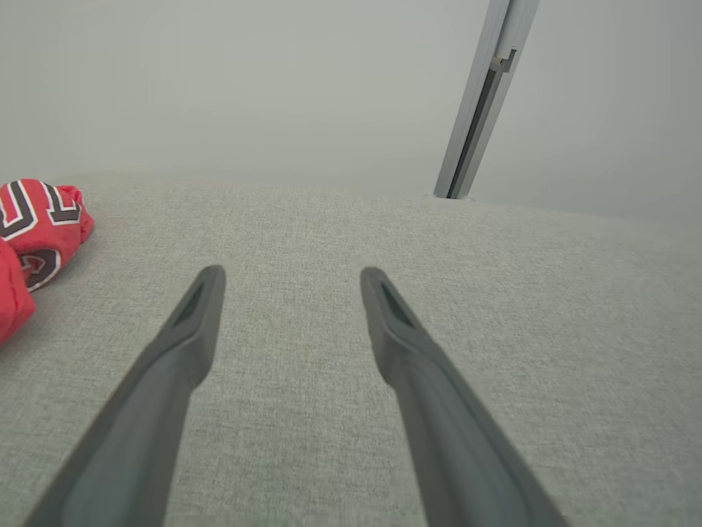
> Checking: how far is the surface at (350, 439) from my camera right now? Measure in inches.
about 6.5 inches
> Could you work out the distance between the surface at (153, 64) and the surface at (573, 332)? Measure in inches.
about 26.6 inches
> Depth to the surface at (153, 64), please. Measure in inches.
about 21.6 inches
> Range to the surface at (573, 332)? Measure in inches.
about 9.6 inches
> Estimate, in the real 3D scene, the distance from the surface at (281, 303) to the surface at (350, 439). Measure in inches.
about 3.6 inches
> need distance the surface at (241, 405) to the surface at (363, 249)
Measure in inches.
about 6.2 inches
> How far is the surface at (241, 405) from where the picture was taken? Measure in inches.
about 6.7 inches
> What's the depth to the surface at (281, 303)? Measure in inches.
about 8.9 inches
